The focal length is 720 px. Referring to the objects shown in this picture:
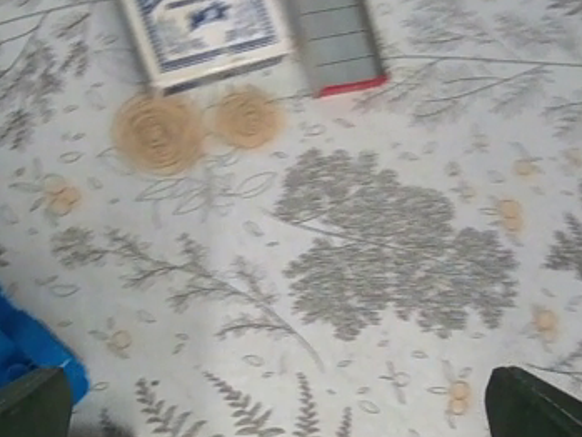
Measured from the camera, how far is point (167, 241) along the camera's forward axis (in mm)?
317

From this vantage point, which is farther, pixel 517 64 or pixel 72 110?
pixel 517 64

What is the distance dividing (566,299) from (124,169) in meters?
0.231

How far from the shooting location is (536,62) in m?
0.387

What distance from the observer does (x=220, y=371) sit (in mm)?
314

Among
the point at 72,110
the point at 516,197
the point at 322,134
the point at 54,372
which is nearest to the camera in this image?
the point at 54,372

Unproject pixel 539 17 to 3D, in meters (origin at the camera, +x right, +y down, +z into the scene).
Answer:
(0.133, -0.107, 0.392)

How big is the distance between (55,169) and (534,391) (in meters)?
0.241

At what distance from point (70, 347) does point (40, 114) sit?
0.330ft

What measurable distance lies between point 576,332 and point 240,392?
0.588 ft

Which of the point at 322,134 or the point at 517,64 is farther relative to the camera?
the point at 517,64

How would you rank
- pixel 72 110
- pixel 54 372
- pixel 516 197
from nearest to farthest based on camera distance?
pixel 54 372, pixel 72 110, pixel 516 197

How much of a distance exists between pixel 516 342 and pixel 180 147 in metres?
0.190

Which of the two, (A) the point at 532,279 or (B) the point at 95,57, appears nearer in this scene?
(B) the point at 95,57

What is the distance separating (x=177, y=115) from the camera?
328mm

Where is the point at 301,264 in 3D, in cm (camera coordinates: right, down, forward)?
(0.5, 2.2, 33.2)

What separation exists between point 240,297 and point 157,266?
1.56 inches

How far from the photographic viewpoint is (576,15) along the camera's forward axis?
15.71 inches

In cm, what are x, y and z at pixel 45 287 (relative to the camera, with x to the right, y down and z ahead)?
(-10.3, 2.9, 30.0)

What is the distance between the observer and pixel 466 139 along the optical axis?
1.206ft

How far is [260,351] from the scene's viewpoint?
1.051ft

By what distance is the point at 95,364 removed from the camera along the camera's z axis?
0.984ft

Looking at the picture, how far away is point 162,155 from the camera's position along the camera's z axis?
0.323 m
